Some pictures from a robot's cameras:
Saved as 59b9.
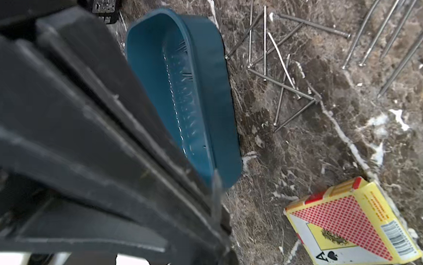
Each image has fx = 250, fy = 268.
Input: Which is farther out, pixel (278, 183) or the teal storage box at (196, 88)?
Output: pixel (278, 183)
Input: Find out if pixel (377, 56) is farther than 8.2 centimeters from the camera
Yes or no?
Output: Yes
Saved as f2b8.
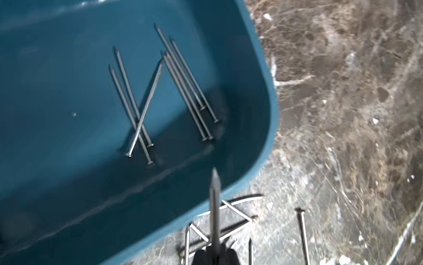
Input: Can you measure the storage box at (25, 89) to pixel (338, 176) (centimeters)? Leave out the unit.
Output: 27.4
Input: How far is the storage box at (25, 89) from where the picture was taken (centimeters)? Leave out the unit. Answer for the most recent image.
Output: 17.1
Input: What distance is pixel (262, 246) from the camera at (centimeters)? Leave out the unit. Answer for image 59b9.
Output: 36.7
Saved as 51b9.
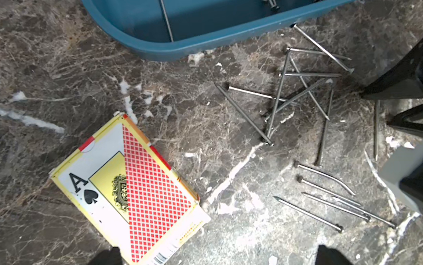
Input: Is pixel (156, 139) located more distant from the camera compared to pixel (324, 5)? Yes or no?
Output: Yes
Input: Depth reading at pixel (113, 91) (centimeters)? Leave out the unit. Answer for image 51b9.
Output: 21.0
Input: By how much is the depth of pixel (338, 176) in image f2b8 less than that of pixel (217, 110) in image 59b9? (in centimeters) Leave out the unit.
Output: 4.9
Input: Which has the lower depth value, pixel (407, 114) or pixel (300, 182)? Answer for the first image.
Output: pixel (407, 114)
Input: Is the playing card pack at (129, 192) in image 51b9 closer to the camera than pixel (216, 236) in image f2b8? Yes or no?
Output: No
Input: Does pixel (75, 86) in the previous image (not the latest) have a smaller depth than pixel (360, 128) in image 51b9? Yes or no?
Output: Yes
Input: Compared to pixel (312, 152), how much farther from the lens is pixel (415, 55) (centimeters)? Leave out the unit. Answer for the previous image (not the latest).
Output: 4.1
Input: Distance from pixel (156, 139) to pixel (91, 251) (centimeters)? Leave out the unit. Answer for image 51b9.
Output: 9.7
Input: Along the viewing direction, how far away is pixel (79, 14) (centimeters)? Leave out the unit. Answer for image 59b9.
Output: 7.2
